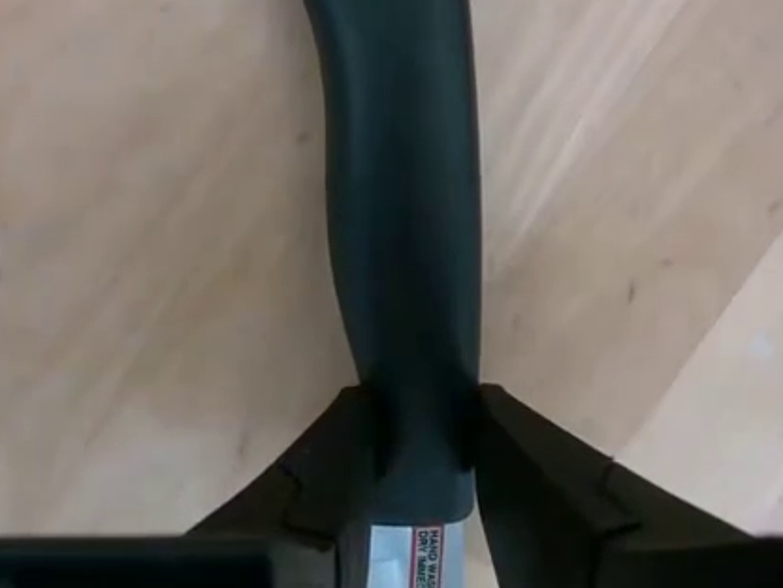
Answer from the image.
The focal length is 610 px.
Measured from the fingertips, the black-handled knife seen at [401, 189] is 1.6 in away.
